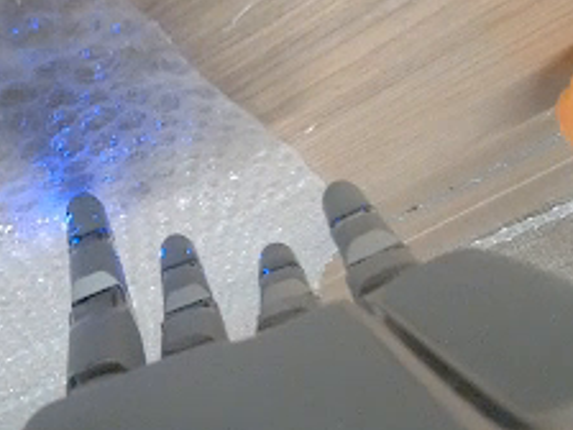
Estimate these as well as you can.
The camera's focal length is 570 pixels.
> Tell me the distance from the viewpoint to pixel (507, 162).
47.8 cm
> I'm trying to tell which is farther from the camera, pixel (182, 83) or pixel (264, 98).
pixel (264, 98)
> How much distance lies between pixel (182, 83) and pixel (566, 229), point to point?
65.9 cm
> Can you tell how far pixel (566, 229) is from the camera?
73.7 cm
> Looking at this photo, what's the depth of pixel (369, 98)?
25.3 cm
